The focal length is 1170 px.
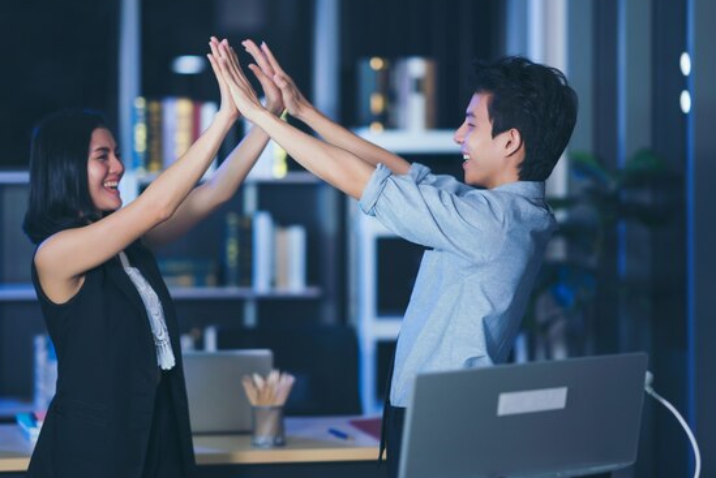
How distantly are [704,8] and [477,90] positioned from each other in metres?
1.59

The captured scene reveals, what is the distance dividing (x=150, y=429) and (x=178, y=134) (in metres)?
3.08

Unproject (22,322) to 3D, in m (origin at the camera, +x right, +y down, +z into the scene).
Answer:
(-1.66, 0.41, 5.79)

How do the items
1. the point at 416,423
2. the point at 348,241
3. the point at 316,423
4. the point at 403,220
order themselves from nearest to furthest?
1. the point at 416,423
2. the point at 403,220
3. the point at 316,423
4. the point at 348,241

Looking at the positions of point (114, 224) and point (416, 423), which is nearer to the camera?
point (416, 423)

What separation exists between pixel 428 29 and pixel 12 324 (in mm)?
2584

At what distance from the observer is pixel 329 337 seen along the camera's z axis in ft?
13.3

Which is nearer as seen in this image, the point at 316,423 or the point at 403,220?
the point at 403,220

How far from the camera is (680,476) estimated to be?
4.17m

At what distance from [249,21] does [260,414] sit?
3.45 m

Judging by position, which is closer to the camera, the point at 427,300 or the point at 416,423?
the point at 416,423

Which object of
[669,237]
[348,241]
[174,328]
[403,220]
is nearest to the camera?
[403,220]

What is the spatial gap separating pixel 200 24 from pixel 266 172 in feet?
3.25

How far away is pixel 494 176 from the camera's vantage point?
239 centimetres

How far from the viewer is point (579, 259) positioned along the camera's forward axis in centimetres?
521

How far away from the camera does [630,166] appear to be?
13.7 ft

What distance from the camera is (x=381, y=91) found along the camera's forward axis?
549cm

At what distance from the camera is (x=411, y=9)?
239 inches

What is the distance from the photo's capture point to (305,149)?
7.52 ft

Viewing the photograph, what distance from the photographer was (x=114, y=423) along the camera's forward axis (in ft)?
8.31

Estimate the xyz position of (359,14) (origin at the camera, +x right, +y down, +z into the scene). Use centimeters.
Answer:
(1, -116, 606)

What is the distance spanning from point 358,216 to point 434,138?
0.54 m

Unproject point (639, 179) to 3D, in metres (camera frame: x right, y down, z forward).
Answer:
(1.01, -0.22, 4.22)
